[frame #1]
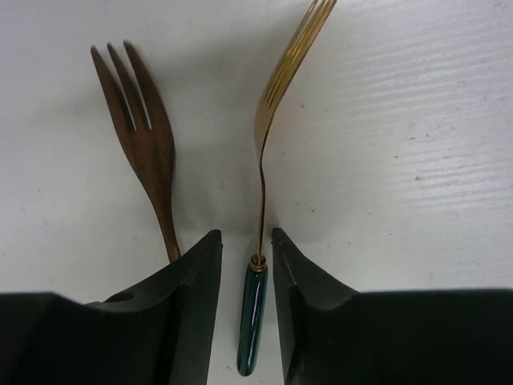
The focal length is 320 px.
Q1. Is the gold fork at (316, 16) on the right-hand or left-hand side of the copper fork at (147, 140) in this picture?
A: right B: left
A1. A: right

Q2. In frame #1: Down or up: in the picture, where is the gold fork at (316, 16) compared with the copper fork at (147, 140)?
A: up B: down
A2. A: up

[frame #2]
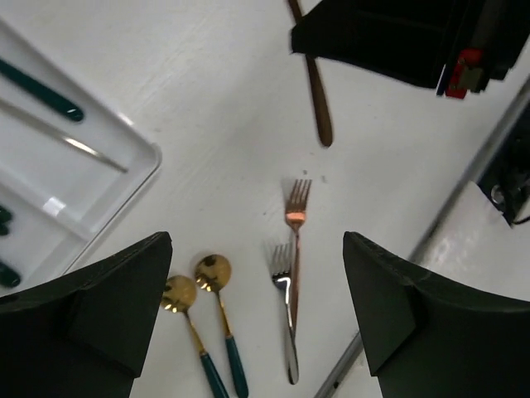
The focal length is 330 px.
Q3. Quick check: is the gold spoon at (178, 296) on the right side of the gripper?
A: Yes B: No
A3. B: No

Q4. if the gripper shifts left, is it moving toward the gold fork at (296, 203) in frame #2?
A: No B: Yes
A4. A: No

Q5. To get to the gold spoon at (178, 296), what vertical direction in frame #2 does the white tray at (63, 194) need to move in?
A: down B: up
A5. A: down

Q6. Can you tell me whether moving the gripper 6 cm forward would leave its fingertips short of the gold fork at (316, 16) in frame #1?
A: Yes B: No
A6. B: No

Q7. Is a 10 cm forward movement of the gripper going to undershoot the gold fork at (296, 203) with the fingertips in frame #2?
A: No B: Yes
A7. B: Yes

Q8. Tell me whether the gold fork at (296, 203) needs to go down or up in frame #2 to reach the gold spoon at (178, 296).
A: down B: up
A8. A: down

